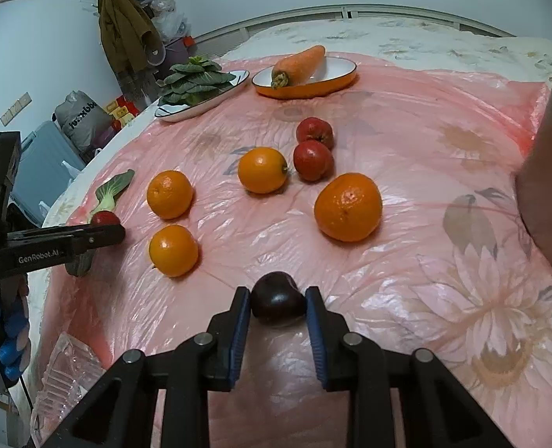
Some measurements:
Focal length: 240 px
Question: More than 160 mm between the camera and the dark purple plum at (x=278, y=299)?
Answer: Nope.

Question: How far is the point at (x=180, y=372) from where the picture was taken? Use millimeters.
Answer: 57 mm.

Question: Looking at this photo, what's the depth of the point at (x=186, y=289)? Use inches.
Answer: 6.2 in.

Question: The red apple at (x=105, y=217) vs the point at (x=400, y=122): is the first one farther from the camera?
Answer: Nope.

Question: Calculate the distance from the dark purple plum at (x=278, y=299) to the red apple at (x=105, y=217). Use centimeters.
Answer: 18.3 cm.

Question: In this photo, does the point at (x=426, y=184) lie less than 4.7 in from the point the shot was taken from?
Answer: Nope.

